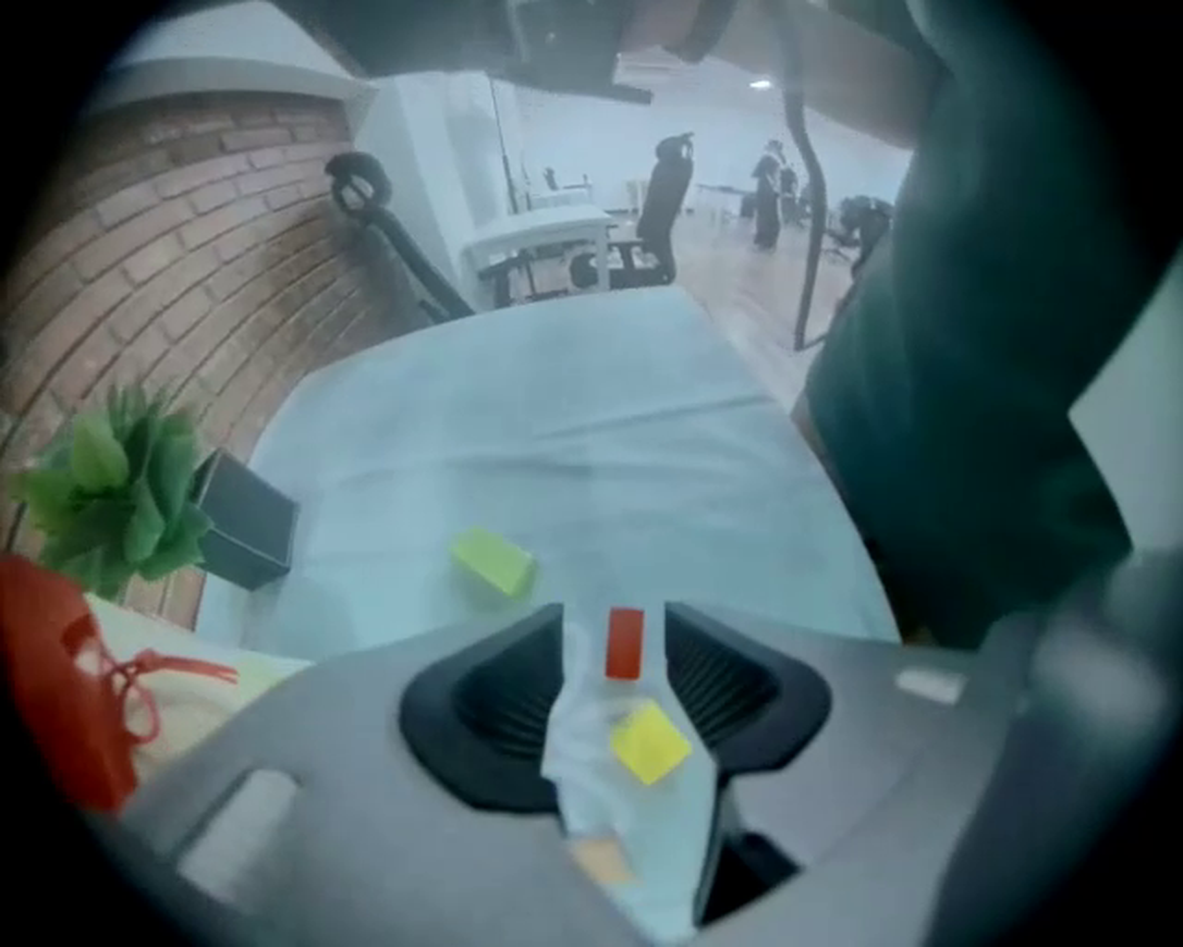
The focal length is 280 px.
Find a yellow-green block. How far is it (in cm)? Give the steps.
Pixel: (490, 563)
Opposite edges: (483, 580), (507, 540)
Size in pixels = sqrt((507 - 483)^2 + (580 - 540)^2) = 47 px
True size: about 3.3 cm
Depth = focal length * true size / size in pixels = 280 * 3.3 / 47 = 19.7 cm
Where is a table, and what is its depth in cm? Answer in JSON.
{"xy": [553, 428], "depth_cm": 26.7}
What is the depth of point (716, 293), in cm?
211.6
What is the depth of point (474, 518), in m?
0.219
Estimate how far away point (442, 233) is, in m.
0.761
